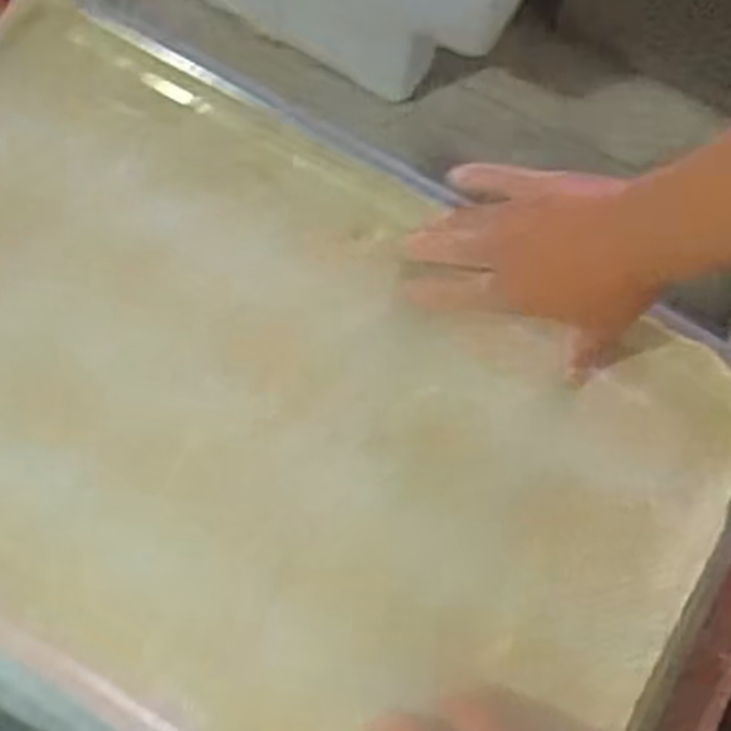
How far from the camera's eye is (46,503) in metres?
0.661

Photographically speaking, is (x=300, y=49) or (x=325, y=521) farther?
(x=300, y=49)

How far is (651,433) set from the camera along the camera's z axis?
2.239 feet

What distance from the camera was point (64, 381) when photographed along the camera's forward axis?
0.685 metres

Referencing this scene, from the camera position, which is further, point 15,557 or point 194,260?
point 194,260

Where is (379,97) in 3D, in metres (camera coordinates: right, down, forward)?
(0.021, -0.387, 1.539)

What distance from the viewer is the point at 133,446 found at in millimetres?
679

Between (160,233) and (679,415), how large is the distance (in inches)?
14.12

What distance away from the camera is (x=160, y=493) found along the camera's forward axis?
671mm

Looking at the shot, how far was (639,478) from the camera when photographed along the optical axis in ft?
2.212

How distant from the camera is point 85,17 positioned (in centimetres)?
73.0

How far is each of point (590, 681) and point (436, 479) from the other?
0.149 m

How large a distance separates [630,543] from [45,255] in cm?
41.5

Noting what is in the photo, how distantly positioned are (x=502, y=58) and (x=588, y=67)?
12.4cm

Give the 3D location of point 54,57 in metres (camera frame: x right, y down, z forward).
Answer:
(-0.211, -0.209, 0.722)

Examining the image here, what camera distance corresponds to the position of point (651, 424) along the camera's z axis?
26.92 inches

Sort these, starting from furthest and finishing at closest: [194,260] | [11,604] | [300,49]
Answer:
1. [300,49]
2. [194,260]
3. [11,604]

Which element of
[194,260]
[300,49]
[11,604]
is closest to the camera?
[11,604]

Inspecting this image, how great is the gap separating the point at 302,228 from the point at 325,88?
89.1 cm

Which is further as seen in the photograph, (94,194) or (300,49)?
(300,49)

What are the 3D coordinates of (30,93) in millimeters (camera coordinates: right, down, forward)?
(-226, -184, 718)

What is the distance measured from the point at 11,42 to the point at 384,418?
359 mm

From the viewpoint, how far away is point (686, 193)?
0.507m
